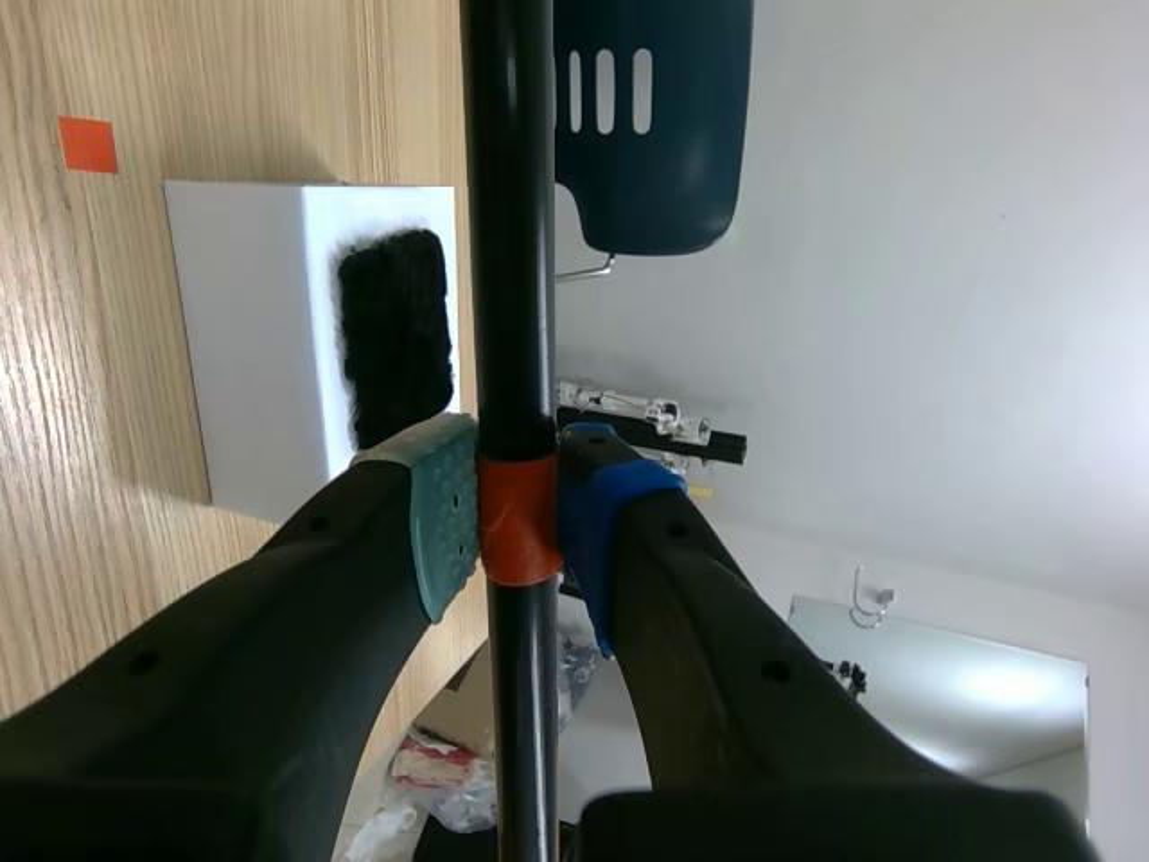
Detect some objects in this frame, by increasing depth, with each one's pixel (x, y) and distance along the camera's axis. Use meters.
orange square sticker: [87, 144], 0.265 m
white box: [255, 263], 0.286 m
dark blue plastic chair: [670, 189], 0.999 m
clear plastic bag: [577, 659], 2.299 m

